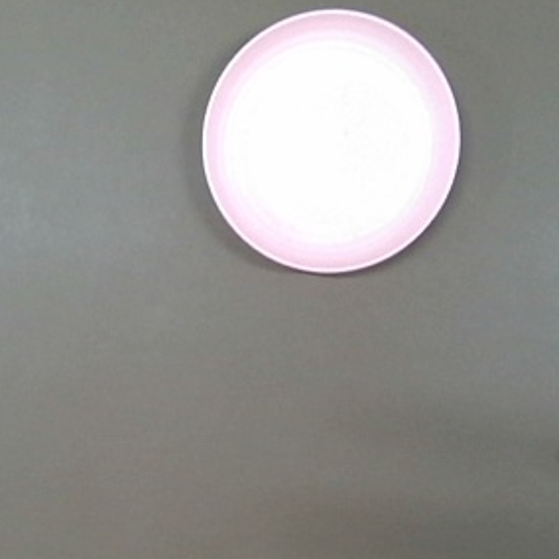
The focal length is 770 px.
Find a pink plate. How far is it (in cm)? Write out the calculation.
Position in the image: (329, 142)
Edges: (330, 10), (330, 274)
Size in pixels = 274 − 10 = 264 px
True size ≈ 19.9 cm
Distance from the camera = focal length × true size / size in pixels = 770 × 19.9 / 264 = 58.0 cm
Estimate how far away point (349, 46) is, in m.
0.59
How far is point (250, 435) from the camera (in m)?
0.64
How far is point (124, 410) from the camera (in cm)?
64.4
